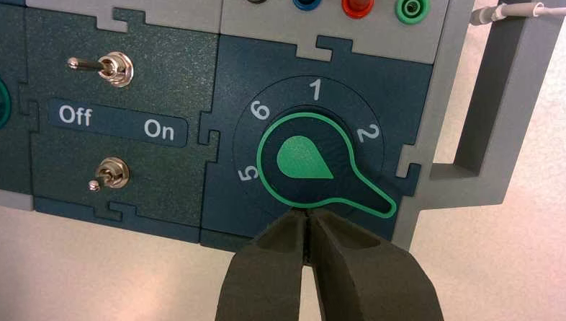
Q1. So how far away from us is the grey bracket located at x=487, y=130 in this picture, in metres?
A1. 0.143

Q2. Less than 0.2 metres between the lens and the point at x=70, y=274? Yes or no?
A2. no

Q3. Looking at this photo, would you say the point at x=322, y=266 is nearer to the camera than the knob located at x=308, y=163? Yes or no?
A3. yes

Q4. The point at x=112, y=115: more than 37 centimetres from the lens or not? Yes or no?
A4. no

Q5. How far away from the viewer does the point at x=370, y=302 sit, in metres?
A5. 0.070

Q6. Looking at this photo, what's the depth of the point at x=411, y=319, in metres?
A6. 0.070

